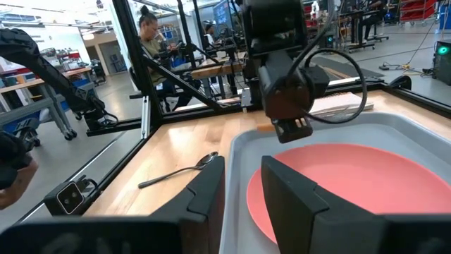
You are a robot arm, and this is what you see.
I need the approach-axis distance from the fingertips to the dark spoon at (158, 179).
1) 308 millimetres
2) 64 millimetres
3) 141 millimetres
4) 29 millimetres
1)
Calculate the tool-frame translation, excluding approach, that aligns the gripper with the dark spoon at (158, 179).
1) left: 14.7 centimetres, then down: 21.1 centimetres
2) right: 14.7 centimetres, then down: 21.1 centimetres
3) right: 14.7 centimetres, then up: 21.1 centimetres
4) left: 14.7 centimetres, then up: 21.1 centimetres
1)
